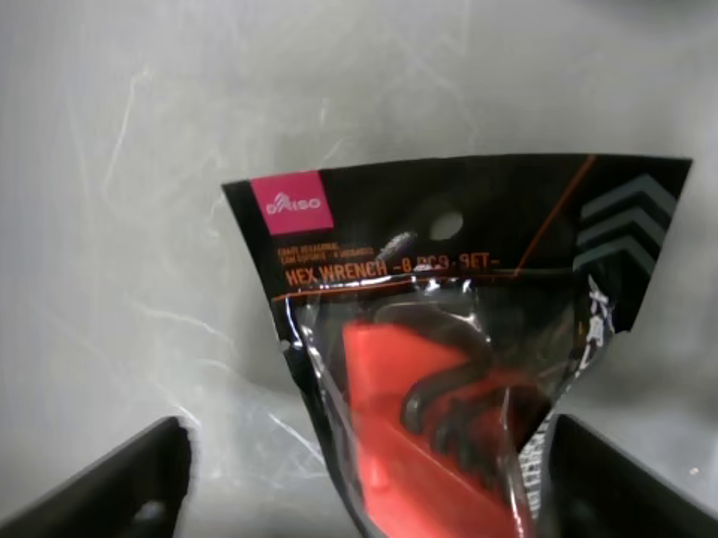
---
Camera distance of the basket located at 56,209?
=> 4.5 inches
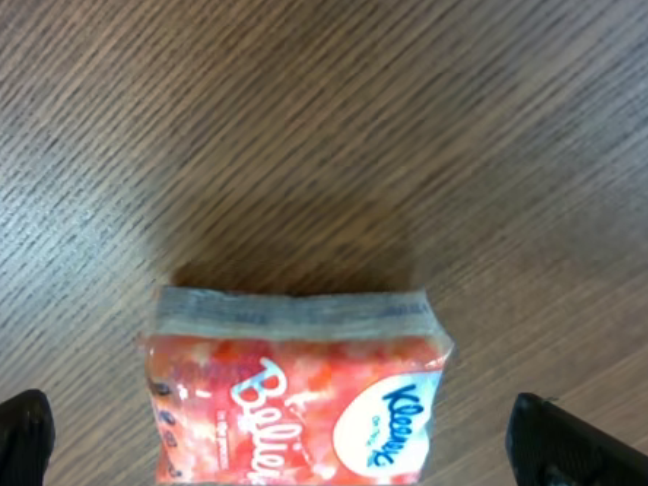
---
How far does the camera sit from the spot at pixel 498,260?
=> 5.5 inches
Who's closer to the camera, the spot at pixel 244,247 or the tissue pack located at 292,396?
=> The tissue pack located at 292,396
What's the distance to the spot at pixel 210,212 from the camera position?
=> 4.9 inches
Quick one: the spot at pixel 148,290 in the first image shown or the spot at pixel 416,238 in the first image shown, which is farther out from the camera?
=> The spot at pixel 148,290 in the first image shown
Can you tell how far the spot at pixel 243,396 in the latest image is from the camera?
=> 4.1 inches
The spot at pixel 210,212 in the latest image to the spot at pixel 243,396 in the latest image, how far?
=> 1.9 inches
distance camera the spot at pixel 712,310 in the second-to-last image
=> 4.2 inches
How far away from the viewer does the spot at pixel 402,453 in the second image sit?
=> 4.7 inches
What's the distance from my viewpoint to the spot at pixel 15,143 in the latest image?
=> 4.4 inches
